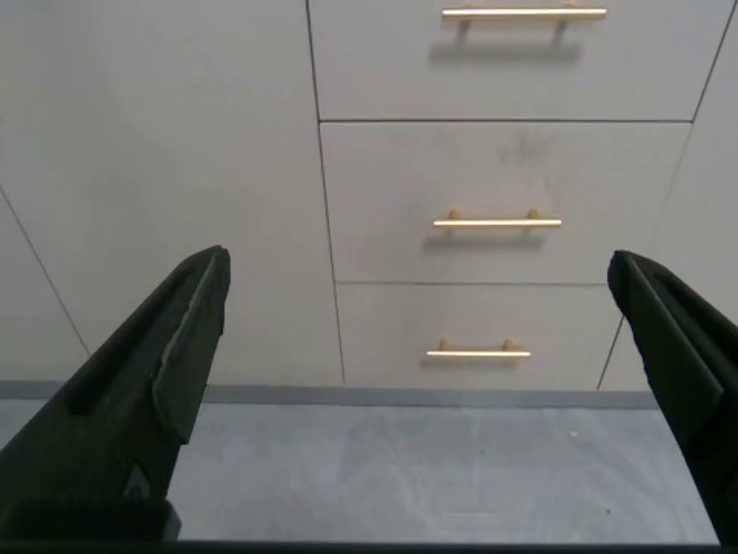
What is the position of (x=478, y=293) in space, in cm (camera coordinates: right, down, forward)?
(15.7, 2.3, 71.2)

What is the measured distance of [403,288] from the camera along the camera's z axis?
0.714m

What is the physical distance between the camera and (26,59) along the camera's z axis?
53.7 centimetres

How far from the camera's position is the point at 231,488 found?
2.529ft

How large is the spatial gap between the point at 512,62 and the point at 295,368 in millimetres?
579

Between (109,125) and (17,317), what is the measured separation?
1.336 feet

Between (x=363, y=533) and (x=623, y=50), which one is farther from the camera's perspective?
(x=363, y=533)

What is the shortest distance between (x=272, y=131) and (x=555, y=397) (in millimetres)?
632

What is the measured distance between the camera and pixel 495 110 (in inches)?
21.30

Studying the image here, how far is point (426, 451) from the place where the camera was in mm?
797

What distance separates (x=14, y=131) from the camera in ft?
1.944

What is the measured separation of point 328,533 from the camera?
0.721m

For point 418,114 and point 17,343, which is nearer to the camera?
point 418,114

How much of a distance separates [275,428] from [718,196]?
0.720 meters

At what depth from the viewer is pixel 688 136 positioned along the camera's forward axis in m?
0.548

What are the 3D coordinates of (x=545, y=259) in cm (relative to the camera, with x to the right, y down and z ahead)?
(23.6, -2.4, 66.7)
